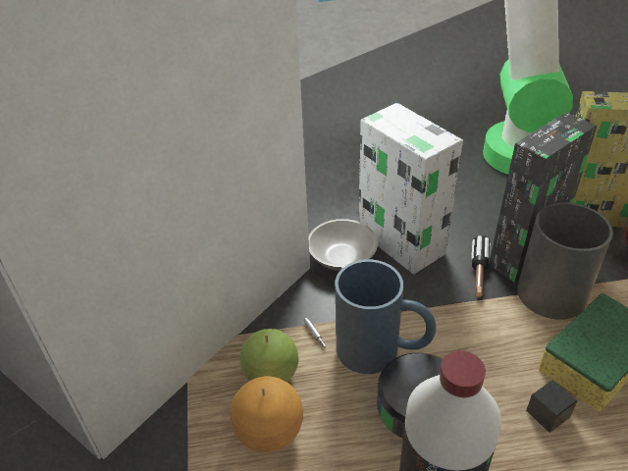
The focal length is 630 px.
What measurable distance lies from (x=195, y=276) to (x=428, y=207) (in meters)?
0.271

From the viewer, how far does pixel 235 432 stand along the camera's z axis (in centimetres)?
57.2

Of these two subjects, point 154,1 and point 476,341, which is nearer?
point 154,1

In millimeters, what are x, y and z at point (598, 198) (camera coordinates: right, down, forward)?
(357, -46, 790)

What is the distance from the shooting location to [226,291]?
0.651 meters

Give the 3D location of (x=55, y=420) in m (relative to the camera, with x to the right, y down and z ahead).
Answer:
(-0.260, 0.186, 0.631)

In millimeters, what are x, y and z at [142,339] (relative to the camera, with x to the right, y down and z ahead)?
(-156, 94, 573)

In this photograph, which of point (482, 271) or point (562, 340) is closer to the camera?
point (562, 340)

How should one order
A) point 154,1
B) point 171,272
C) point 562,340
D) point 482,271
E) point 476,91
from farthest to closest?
point 476,91 → point 482,271 → point 562,340 → point 171,272 → point 154,1

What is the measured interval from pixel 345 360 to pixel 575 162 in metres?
0.328

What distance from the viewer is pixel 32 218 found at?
427 mm

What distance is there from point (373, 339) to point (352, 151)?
1.357 feet

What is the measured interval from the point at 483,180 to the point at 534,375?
0.335 metres

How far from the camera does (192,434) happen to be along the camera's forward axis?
0.612 m

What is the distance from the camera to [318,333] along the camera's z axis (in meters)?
0.691

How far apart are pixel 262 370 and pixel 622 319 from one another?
1.225 feet

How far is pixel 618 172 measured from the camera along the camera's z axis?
0.760 metres

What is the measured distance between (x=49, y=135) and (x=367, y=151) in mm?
396

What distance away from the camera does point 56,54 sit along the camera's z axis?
39.3 centimetres

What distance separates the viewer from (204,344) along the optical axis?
659mm

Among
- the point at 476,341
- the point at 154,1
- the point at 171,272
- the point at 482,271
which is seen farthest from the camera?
the point at 482,271

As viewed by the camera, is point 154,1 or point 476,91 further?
point 476,91

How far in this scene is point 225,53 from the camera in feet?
1.676
